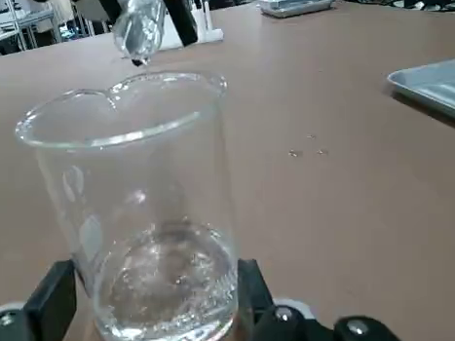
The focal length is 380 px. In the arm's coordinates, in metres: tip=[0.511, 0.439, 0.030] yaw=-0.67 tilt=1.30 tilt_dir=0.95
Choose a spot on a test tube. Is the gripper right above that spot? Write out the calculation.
Test tube: pixel (139, 24)
Going straight down, the gripper lands at: (171, 318)
Offset right in the image ~ -0.002 m
Offset up in the image ~ 0.128 m
Image right, in the arm's axes = (cos(yaw), sin(yaw)) = (cos(-0.67), sin(-0.67)) = (0.784, -0.621)
Image up, in the arm's axes = (-sin(yaw), cos(yaw)) = (0.621, 0.784)
Move = offset right * image right + offset up * image up = -0.002 * (0.784, -0.621) + 0.128 * (0.621, 0.784) = (0.078, 0.102) m
Goal = tip + move = (0.511, 0.439) + (0.078, 0.102) = (0.589, 0.541) m
Length of the move = sqrt(0.078**2 + 0.102**2) = 0.128 m
Lined up (within 0.02 m)? 0.128 >= 0.02, so no
